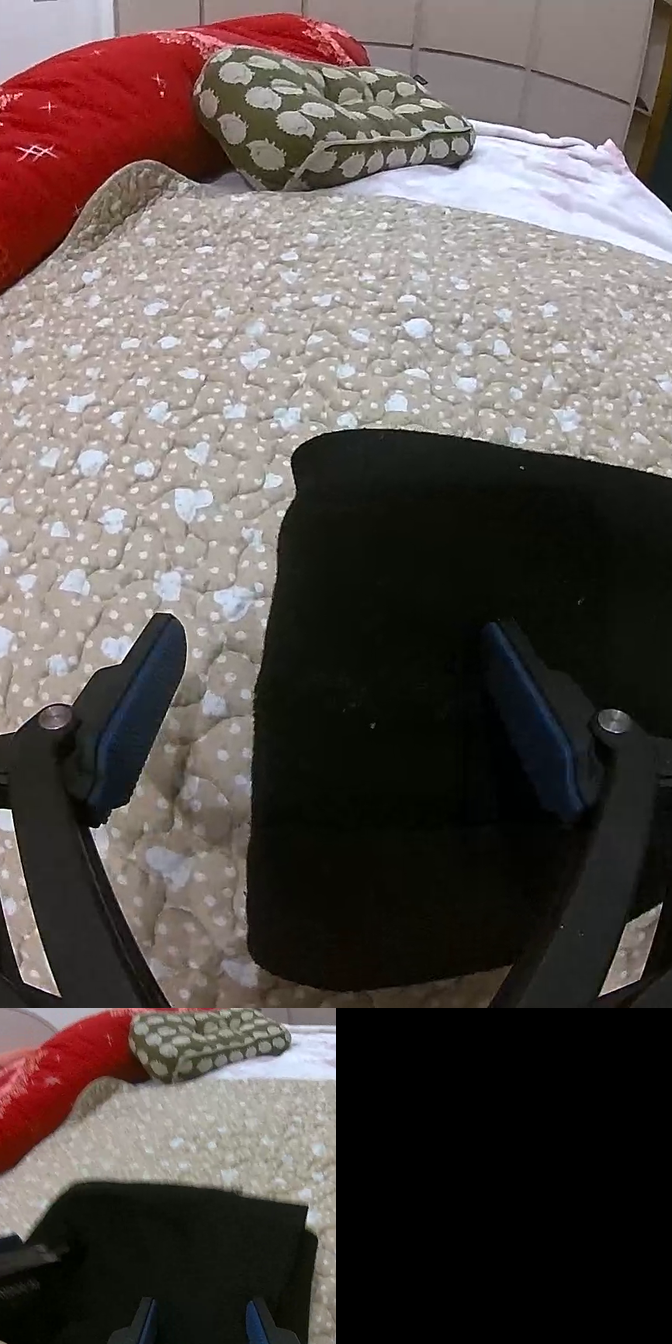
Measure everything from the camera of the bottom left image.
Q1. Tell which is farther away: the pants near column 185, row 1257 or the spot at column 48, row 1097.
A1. the spot at column 48, row 1097

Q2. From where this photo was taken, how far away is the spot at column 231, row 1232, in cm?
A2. 16.9 centimetres

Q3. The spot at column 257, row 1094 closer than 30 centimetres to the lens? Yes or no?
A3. no

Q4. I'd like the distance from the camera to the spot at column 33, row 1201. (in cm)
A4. 36.2 centimetres

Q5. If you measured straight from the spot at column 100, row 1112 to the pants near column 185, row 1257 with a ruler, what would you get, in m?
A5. 0.475 metres

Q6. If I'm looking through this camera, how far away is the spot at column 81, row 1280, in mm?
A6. 173 millimetres

